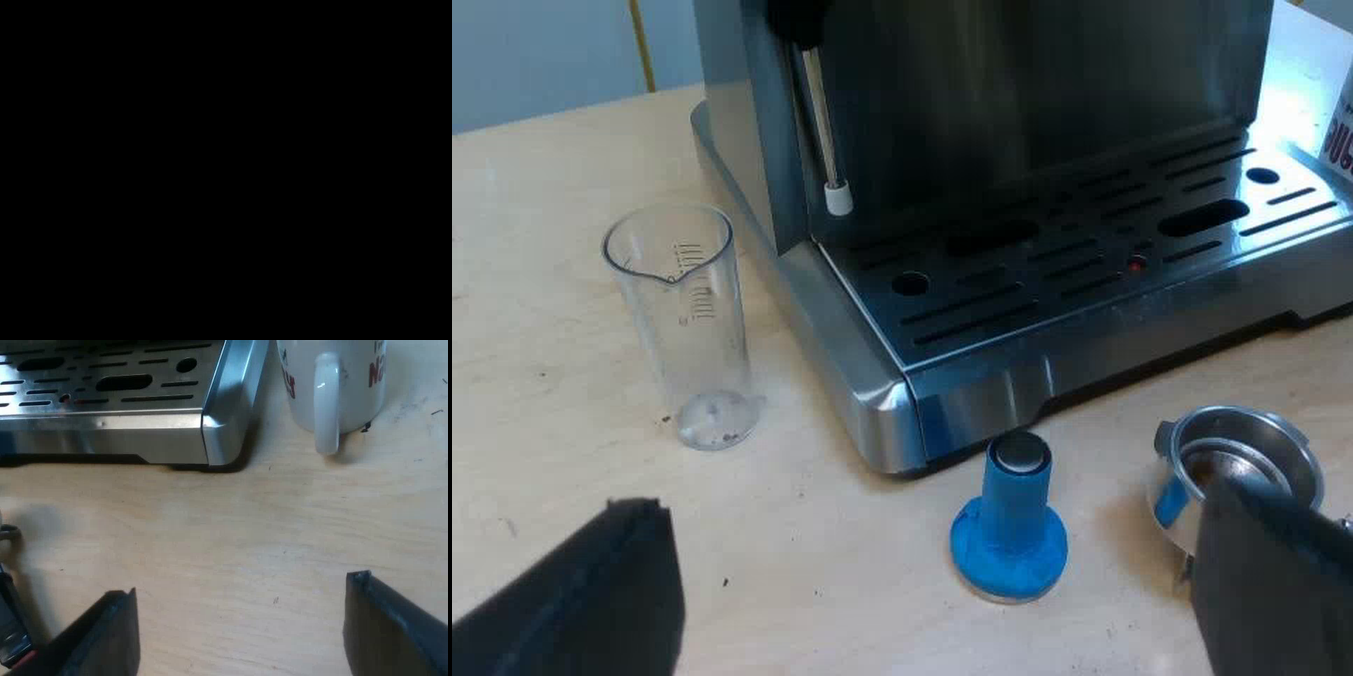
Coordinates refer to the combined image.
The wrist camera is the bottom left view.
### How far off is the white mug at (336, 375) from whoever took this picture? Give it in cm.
28.6 centimeters

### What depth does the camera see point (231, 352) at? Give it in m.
0.367 meters

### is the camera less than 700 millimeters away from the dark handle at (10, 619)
yep

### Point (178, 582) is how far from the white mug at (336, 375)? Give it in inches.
7.3 inches

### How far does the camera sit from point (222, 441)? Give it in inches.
13.3 inches

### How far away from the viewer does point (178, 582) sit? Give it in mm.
323 millimeters

